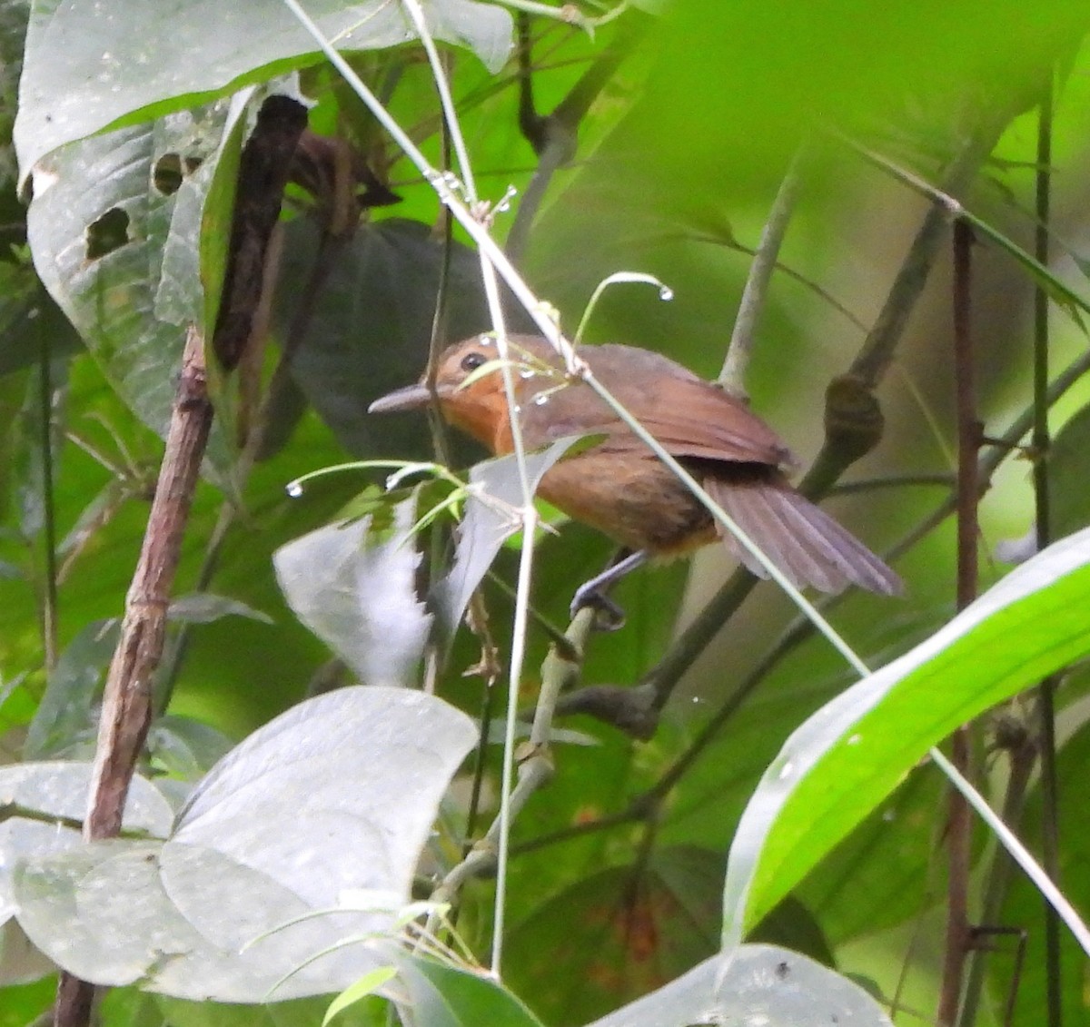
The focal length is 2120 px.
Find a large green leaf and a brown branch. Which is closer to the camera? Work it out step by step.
Large green leaf: pixel (132, 250), depth ≈ 50.0 cm
Brown branch: pixel (839, 419), depth ≈ 61.5 cm
Comparison: 50.0 < 61.5
Answer: large green leaf
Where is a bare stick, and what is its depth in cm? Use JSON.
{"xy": [758, 283], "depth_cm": 62.5}
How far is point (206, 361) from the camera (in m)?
0.474
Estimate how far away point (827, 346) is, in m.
0.717
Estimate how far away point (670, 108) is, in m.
0.295
